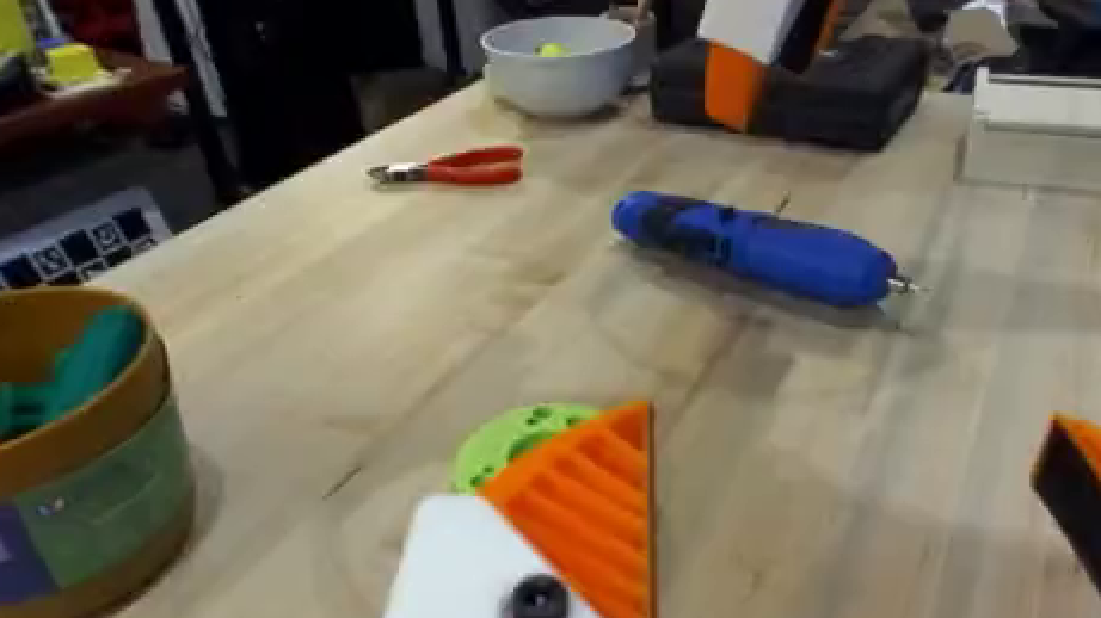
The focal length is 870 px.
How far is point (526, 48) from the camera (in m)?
0.901
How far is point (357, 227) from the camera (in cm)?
68.0
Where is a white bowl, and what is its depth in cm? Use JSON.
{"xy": [557, 63], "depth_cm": 80.2}
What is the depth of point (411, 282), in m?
0.604
